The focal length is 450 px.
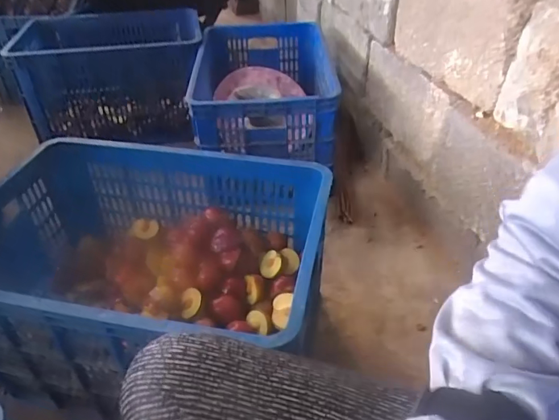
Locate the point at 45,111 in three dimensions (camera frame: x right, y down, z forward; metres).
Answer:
(-0.697, -0.294, 1.313)

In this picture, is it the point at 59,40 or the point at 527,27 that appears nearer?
the point at 527,27

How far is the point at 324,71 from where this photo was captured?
1.103 metres

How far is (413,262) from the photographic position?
37.75 inches

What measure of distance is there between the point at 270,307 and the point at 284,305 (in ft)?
0.098

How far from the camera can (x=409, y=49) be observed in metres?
0.973

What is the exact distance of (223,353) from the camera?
1.111 ft

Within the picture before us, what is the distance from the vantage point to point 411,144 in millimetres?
1039

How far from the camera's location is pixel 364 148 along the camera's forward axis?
1302mm

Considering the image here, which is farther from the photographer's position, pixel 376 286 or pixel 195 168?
pixel 376 286

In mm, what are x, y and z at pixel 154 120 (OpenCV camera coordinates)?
(-392, -280, 1394)

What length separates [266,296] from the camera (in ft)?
2.494

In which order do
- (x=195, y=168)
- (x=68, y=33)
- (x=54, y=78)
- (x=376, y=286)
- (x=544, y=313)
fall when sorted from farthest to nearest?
(x=68, y=33) > (x=54, y=78) > (x=376, y=286) > (x=195, y=168) > (x=544, y=313)

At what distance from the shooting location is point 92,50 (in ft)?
4.016

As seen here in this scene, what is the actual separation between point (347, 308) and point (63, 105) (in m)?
1.033

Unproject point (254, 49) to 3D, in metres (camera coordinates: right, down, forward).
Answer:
(-0.081, -0.517, 1.429)

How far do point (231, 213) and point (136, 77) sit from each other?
706 millimetres

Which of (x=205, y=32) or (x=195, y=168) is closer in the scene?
(x=195, y=168)

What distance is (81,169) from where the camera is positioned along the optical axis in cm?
87.1

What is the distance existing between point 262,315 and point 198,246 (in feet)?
0.535

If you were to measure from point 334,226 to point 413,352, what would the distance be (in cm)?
37.3

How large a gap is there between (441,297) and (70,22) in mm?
1435

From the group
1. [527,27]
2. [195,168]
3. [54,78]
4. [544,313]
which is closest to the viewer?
[544,313]
